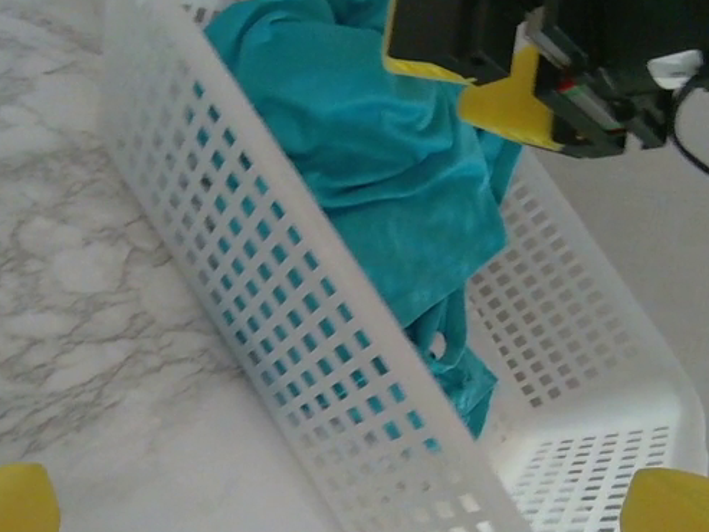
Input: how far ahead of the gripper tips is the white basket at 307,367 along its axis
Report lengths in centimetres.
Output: 11.1 centimetres.
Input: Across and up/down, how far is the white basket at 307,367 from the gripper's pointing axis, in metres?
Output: Left 0.013 metres and down 0.049 metres.
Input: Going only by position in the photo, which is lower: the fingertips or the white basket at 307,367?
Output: The fingertips.
